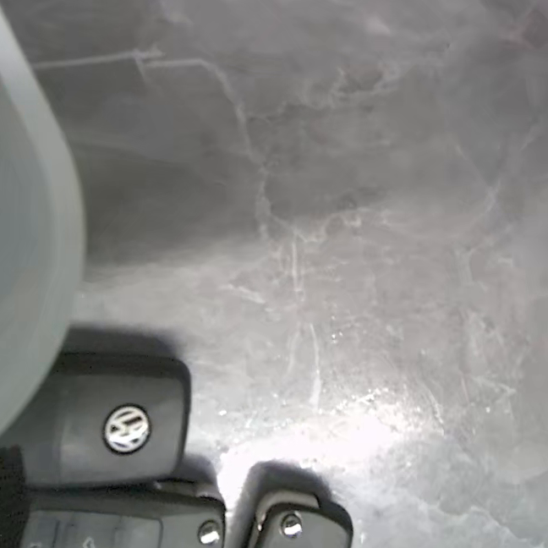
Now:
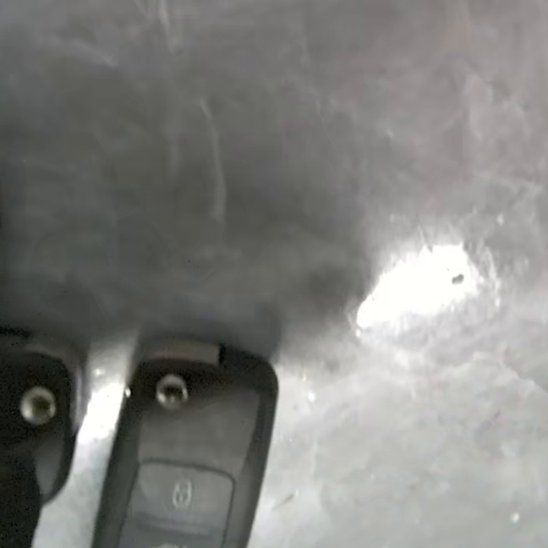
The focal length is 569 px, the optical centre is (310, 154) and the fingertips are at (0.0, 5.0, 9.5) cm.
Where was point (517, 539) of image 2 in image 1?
out of view
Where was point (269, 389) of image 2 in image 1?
[348, 526]
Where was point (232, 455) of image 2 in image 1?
out of view
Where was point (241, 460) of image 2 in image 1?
out of view
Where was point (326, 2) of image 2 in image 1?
[388, 267]
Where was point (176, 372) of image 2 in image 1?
[294, 513]
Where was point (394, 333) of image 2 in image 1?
[419, 490]
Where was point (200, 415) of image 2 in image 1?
[306, 543]
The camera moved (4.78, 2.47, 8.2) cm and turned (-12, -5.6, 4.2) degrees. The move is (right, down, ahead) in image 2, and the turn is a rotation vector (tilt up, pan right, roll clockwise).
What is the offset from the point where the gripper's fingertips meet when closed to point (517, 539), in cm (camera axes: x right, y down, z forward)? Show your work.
In image 1: out of view, so can't triangulate
Depth by eye ≈ 15.7 cm
Right of the camera ≈ 5.8 cm
Down from the camera ≈ 10.0 cm
Offset = (right, down, depth) - fingertips = (5.8, 10.0, 15.7) - (0.0, 5.0, 9.5) = (5.8, 5.0, 6.2) cm
Would closing now pinch that exact spot? no
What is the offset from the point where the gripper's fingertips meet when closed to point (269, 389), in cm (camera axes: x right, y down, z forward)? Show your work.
In image 1: (348, 526)
Lens distortion: small
With the camera's turn undone = (348, 526) rotated by (12, 5.6, -4.2) degrees = (418, 373)
Shift in x = 418 - 269 = 149 px
Pixels from centre = 418 - 310 = 108 px
Depth = (focal length · move right - pixels from centre · move ahead) / shift = (569 · 4.78 - 108 · 8.2) / 149 = (2719.82 - 885.6) / 149 = 1834.22 / 149 = 12.3 cm
Right of the camera ≈ -0.9 cm
Down from the camera ≈ 4.8 cm
Offset = (right, down, depth) - fingertips = (-0.9, 4.8, 12.3) - (0.0, 5.0, 9.5) = (-0.9, -0.2, 2.8) cm
Would closing now pinch that exact spot? no
